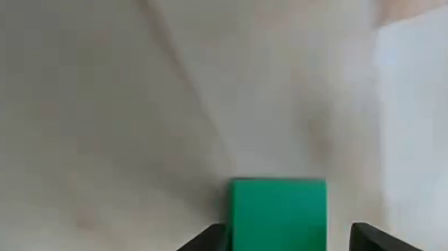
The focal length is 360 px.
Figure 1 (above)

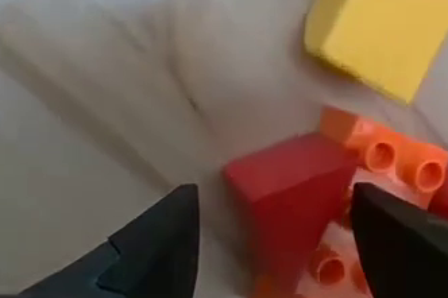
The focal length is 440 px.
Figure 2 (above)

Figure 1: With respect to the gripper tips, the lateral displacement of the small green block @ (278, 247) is 0.006 m to the left.
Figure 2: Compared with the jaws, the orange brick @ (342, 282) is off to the right.
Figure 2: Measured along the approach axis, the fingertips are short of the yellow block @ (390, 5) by 0.015 m.
